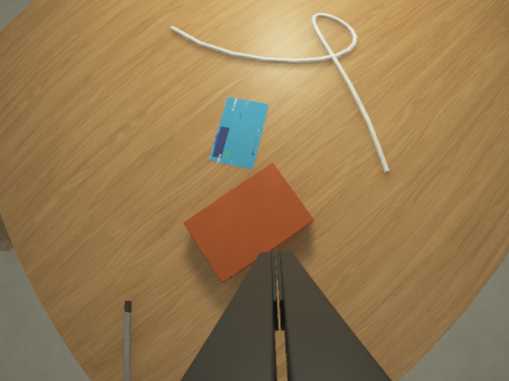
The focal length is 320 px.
Question: What lateral correction lines the TCP up with the pen?
Answer: left by 6.7 inches

Question: Specify the displacement of the fingertips to the spot at pixel <103, 338>, resolved along the gripper's left-right, up-down and forward-back axes.
Answer: left by 8.2 inches / down by 9.2 inches / forward by 5.1 inches

Question: fingertips to the box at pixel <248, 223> under 11 inches?
Answer: yes

Question: What is the forward (approach-axis) distance from the jaw tips to the pen?
Answer: 4.8 inches

